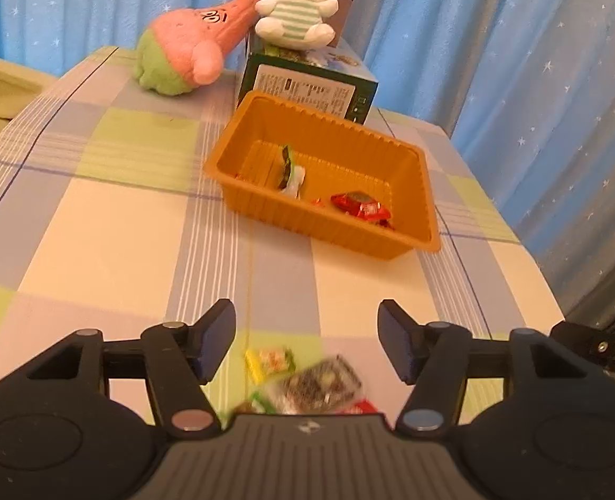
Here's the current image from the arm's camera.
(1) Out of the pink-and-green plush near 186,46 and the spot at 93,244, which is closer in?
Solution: Comparing the pink-and-green plush near 186,46 with the spot at 93,244, the nearer to the camera is the spot at 93,244.
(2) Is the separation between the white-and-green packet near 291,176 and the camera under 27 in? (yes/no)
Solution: Yes
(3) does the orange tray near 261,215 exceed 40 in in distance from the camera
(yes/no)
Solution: No
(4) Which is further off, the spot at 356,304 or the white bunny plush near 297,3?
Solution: Comparing the spot at 356,304 with the white bunny plush near 297,3, the object at greater depth is the white bunny plush near 297,3.
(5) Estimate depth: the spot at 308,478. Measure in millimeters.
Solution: From the lens, the spot at 308,478 is about 51 mm away.
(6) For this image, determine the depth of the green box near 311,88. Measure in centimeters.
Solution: The depth of the green box near 311,88 is 55.4 cm.
